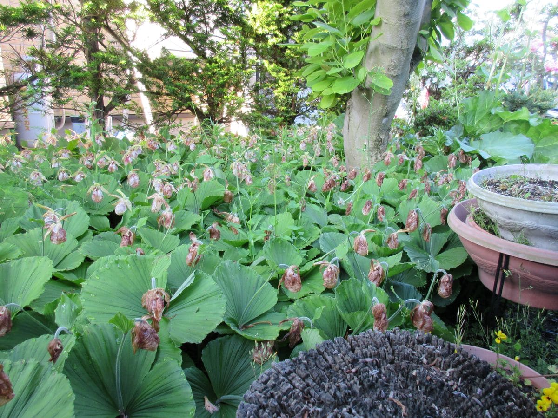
Relative to the camera, the large round leaf seen at (122, 287) sits at a depth of 65.9 cm.
Relative to the camera, the point at (181, 257) sits at a depth of 77.1 cm.
Relative to the camera, the point at (204, 322) sits at a depth of 63.4 cm.
Relative to the camera, the point at (104, 277) sits at a depth of 65.2 cm.
Relative to the camera, the point at (410, 340) sits at a depth of 58.3 cm.
